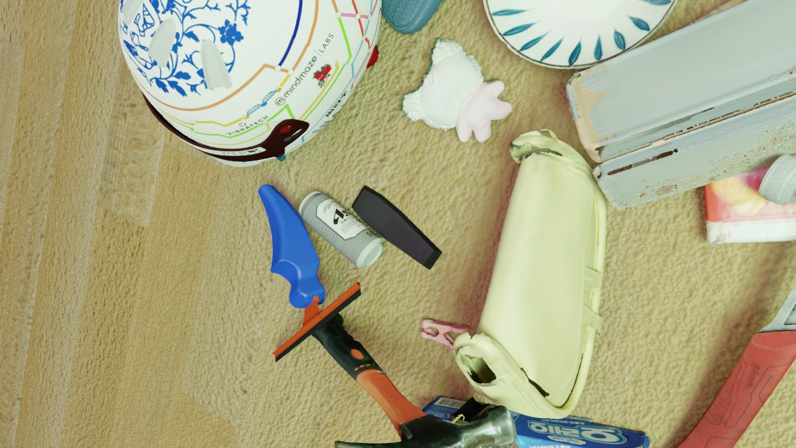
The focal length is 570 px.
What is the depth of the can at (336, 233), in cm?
67.6
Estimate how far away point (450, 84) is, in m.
0.579
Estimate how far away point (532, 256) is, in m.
0.464
